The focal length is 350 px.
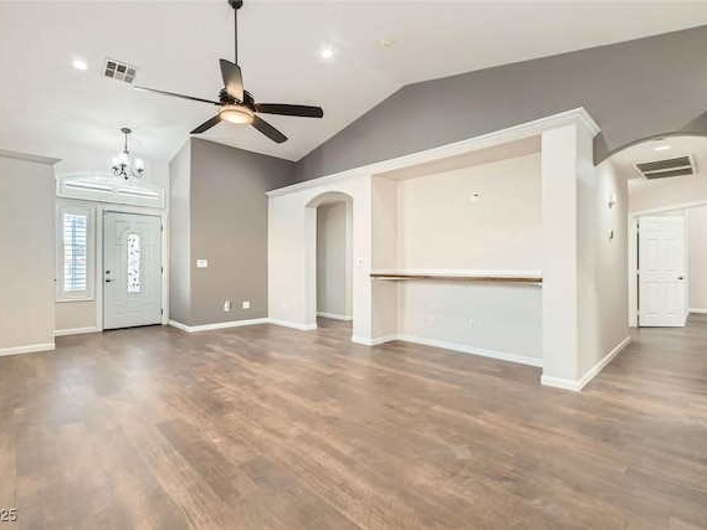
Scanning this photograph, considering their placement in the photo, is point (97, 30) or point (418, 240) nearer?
point (97, 30)

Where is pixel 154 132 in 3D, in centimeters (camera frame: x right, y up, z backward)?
(-328, 219, -570)

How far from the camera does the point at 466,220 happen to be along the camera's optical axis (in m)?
4.87

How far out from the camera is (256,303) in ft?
22.7

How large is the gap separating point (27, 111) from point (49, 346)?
3.28 metres

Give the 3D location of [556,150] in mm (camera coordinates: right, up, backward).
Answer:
(1964, 1111, -3480)

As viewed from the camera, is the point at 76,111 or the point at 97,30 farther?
the point at 76,111

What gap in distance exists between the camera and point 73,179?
5847mm

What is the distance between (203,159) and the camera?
6.19 metres

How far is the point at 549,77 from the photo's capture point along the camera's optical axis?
4.05 m

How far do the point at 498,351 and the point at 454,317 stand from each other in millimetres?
721

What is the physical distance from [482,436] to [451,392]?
0.83 meters

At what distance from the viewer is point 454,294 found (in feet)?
16.3

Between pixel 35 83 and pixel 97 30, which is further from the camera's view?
pixel 35 83

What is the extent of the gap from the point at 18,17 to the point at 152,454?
4134 mm

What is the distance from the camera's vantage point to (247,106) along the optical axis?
3195 mm

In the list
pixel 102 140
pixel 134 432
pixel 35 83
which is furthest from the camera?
pixel 102 140

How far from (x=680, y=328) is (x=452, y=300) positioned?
506 cm

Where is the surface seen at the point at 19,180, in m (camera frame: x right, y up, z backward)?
(-4.39, 1.11, -4.50)

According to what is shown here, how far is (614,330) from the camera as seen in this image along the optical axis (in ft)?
15.6

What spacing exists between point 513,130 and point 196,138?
505cm

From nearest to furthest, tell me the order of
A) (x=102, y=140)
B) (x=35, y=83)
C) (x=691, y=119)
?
(x=691, y=119) → (x=35, y=83) → (x=102, y=140)

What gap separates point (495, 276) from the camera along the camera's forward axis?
4.49m
